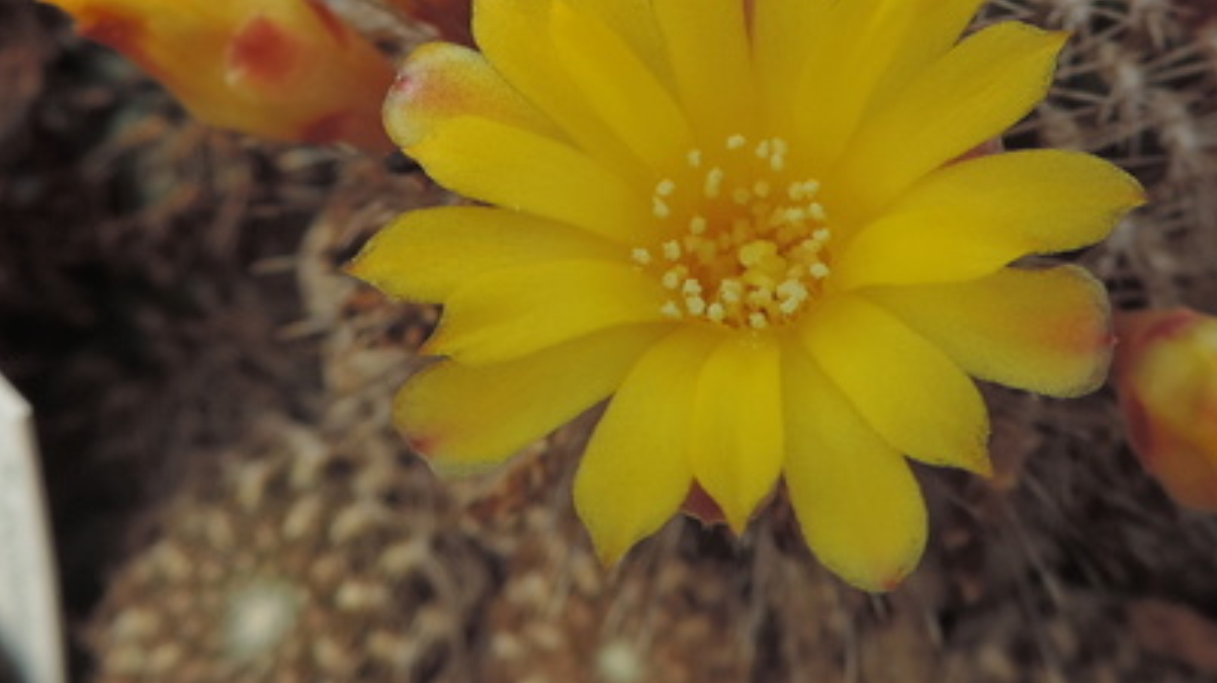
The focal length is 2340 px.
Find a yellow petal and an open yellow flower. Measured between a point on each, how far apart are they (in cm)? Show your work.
Yellow petal: pixel (987, 217), depth ≈ 11.6 cm
Open yellow flower: pixel (742, 220), depth ≈ 12.4 cm
Offset in the image plane ≈ 1.2 cm
Depth offset = 12.4 − 11.6 = 0.8 cm
Total distance = √(offset in the image plane² + depth offset²) = √(1.2² + 0.8²) = 1.4 cm
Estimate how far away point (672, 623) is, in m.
0.164
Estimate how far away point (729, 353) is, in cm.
11.8
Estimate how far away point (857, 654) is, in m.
0.163
